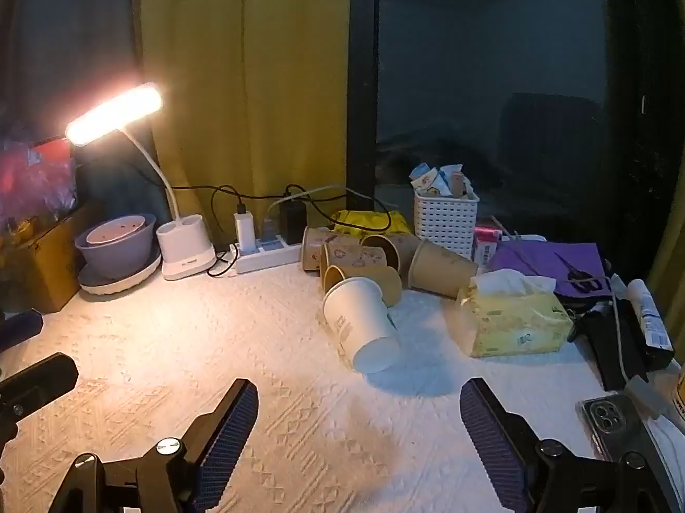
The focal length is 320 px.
I want to know how far the desk lamp seen at (186, 249) is from the purple bowl seen at (120, 258). Answer in cm.
Answer: Approximately 12.7 centimeters
Tell me the distance from the viewpoint to the desk lamp. Answer in cm.
Answer: Approximately 51.3 centimeters
Where along the depth axis is the white basket, counting from the camera (cm)?
Answer: Approximately 49.2 centimeters
The white paper cup seen at (355, 310) — how wide is it in reality (cm)?
Answer: Approximately 5.7 centimeters
What is the maximum extent of the white paper cup seen at (355, 310) (cm)?
Answer: Approximately 10.2 centimeters
Which one is less deep in the scene, the purple bowl or the white paper cup seen at (355, 310)?
Answer: The white paper cup
